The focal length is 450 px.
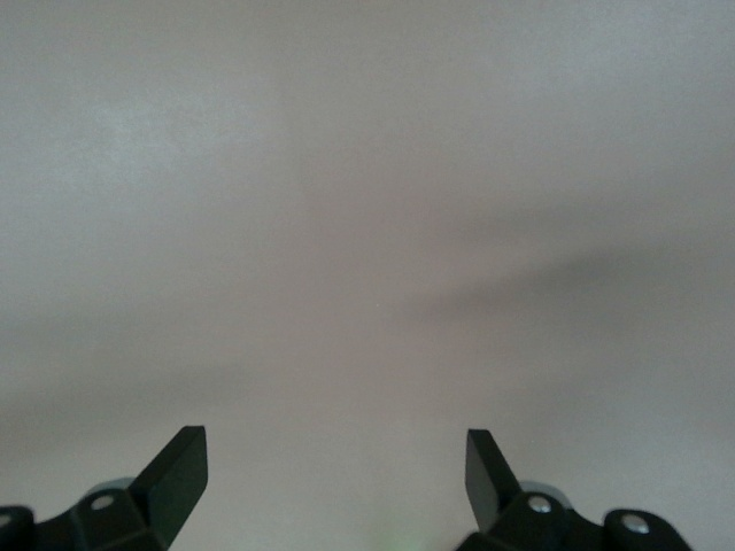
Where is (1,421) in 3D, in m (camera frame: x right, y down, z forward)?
(-0.436, 0.171, 0.521)

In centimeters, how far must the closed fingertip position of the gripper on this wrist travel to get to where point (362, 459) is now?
41.8

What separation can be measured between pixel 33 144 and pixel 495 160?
46.9 cm

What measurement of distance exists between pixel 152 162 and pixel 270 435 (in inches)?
13.24

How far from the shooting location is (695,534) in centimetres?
59.1

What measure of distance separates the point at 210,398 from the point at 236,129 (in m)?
0.307

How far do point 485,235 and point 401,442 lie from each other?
269 mm

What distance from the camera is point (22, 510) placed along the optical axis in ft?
0.351

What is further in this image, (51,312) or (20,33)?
(51,312)

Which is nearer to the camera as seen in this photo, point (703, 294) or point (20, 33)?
point (20, 33)

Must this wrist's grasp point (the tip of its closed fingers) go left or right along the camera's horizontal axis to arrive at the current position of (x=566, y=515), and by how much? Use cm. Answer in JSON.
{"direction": "right", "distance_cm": 5.6}

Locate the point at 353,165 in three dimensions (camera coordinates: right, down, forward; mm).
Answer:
(-18, -115, 458)

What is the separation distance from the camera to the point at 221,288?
487 mm

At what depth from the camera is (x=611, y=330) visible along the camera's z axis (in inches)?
20.09

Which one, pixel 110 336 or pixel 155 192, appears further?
pixel 110 336

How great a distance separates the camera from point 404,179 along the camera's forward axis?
462mm

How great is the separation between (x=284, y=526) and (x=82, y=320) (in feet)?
1.163

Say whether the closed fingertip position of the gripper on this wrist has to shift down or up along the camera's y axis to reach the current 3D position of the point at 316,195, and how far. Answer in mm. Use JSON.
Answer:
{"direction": "up", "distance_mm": 145}

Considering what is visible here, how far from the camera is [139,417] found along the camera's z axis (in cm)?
52.5

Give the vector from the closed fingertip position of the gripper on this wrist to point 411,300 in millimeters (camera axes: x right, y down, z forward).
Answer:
(57, -34, 332)

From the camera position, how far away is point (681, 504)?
1.895 feet

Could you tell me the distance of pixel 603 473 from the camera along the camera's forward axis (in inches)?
22.11

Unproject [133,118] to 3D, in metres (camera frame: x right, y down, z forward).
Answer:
(-0.236, -0.158, 0.439)

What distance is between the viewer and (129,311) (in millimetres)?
491

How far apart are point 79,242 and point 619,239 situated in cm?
58.3
